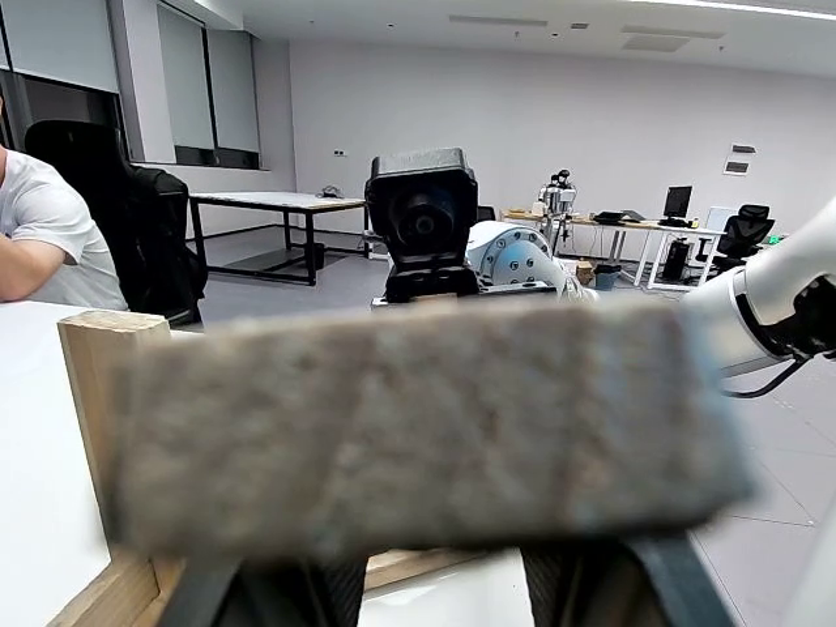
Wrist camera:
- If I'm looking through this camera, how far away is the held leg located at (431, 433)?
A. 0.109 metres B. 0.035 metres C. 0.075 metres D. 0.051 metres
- D
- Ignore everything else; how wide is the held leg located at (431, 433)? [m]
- 0.031 metres
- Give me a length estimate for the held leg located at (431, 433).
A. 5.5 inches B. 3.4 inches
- B
